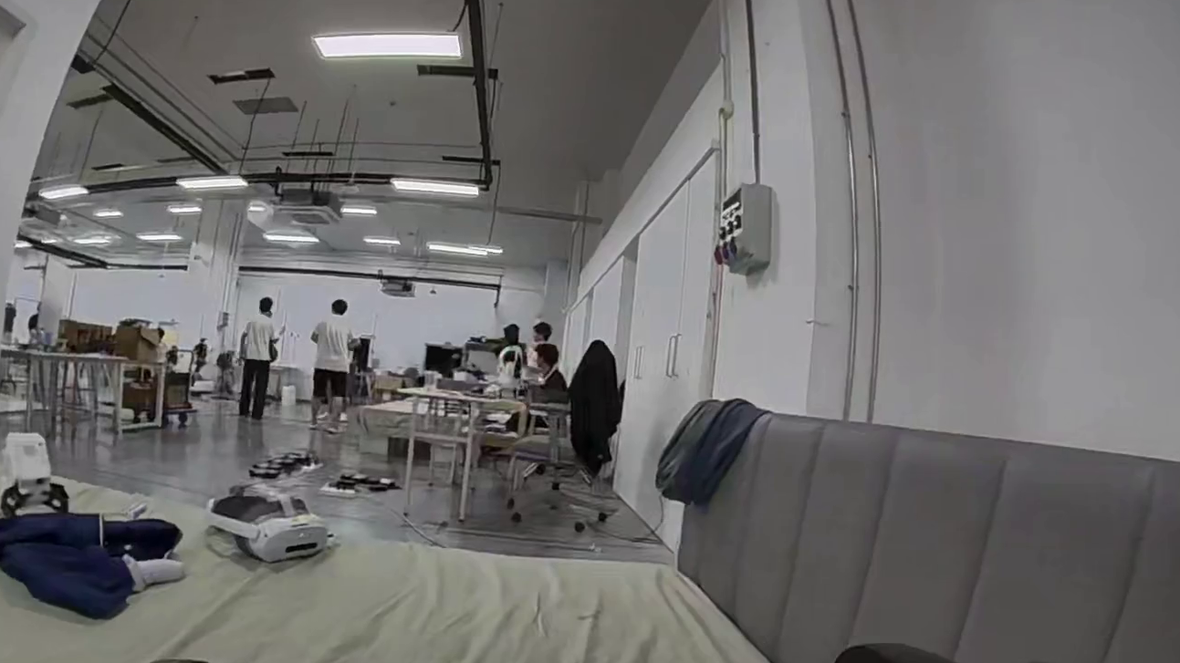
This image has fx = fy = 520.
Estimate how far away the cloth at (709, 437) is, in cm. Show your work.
Real size ≈ 23.7 cm
Edges: (670, 499), (734, 399)
Apparent size = √((734 - 670)² + (499 - 399)²) = 119 px
Depth = focal length × real size / apparent size = 520 × 23.7 / 119 = 103.6 cm
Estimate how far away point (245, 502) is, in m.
0.961
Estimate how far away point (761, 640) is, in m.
0.719
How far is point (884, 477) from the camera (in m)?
0.512
